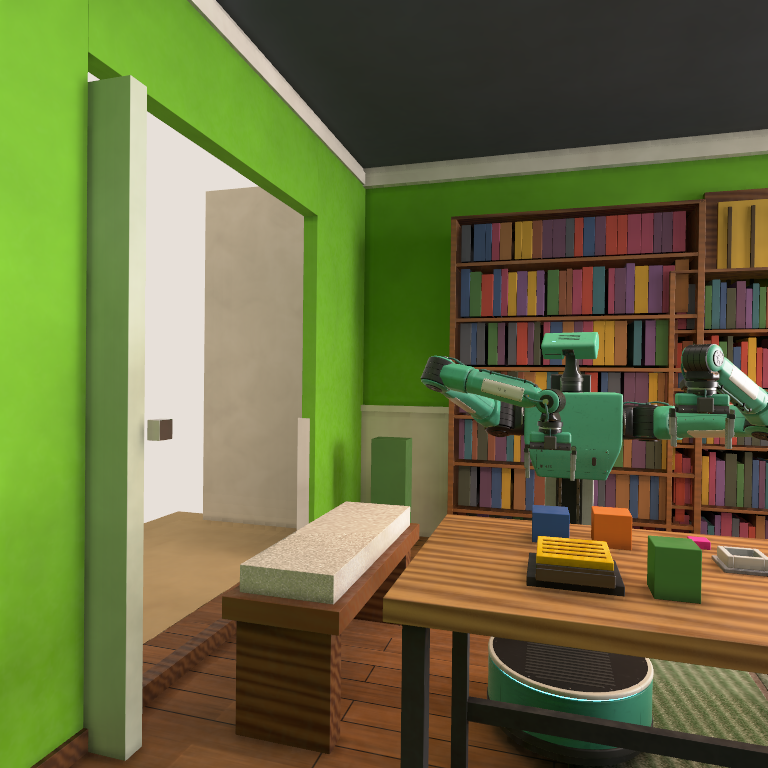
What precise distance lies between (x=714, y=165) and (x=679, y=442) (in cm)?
198.2

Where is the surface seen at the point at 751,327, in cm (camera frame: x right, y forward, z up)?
(235.1, 361.5, 36.1)

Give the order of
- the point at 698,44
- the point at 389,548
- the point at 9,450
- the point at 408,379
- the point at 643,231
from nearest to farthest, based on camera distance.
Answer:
the point at 9,450 < the point at 389,548 < the point at 698,44 < the point at 643,231 < the point at 408,379

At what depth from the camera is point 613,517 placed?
1514 millimetres

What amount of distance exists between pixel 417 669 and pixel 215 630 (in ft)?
5.925

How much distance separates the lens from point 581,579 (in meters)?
1.193

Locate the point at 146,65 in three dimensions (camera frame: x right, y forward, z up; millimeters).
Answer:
(-907, 2157, 1216)

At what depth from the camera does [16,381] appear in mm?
1649

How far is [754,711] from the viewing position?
2138 millimetres

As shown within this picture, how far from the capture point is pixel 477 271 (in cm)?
426.6

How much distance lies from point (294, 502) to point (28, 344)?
3.272 meters

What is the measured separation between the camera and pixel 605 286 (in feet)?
13.258

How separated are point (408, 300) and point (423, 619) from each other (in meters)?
3.668

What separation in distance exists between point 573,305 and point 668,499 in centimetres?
142.9

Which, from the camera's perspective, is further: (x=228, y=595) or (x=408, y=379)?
(x=408, y=379)

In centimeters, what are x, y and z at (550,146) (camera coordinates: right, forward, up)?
(122.8, 416.6, 175.1)

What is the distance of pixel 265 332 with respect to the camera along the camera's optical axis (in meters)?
4.813

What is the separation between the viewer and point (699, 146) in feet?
12.963

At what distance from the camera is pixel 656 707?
215.7cm

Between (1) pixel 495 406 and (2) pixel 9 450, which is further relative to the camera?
(1) pixel 495 406

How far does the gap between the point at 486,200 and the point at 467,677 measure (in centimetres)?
358.7

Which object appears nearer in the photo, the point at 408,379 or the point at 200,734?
the point at 200,734

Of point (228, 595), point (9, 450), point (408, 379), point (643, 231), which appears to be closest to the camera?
point (9, 450)
